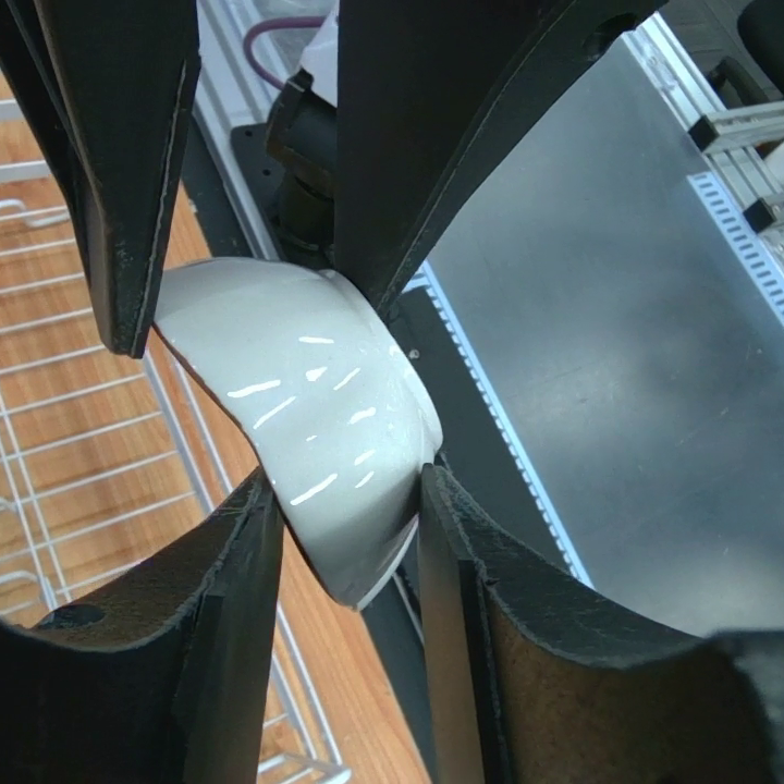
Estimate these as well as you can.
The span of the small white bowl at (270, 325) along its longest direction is 7.0 cm.
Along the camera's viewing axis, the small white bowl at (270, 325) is 13.8 cm out.
